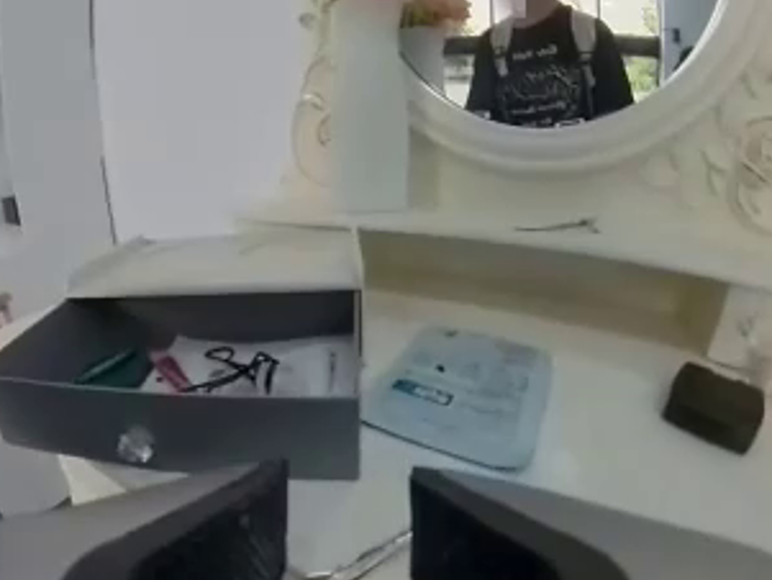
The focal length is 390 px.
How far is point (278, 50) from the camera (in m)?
0.525
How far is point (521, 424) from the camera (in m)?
0.227
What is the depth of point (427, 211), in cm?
43.3
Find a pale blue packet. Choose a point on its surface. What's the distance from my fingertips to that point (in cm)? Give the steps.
Where the fingertips would meet: pixel (329, 468), depth ~ 10.7 cm
Pale blue packet: pixel (455, 393), depth ~ 26.1 cm
Ahead = object depth - fingertip depth = 26.1 - 10.7 = 15.4 cm
Right of the fingertips ~ 7.8 cm
Down from the fingertips ~ 2.2 cm
Distance = sqrt(ahead**2 + right**2 + down**2) = sqrt(15.4**2 + 7.8**2 + 2.2**2) = 17.4 cm
